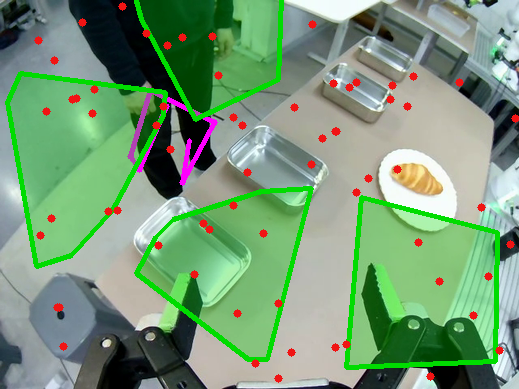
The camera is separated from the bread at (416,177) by 60.9 cm.
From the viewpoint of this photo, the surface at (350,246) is 56.1 cm away.
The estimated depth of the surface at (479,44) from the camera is 141.1 cm.
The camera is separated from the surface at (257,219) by 57.2 cm.
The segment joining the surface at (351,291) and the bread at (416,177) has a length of 30.6 cm.
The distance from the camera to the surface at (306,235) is 56.5 cm.
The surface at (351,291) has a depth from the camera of 51.6 cm.
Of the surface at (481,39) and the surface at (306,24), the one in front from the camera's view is the surface at (481,39).
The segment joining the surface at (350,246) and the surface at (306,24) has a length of 239.9 cm.
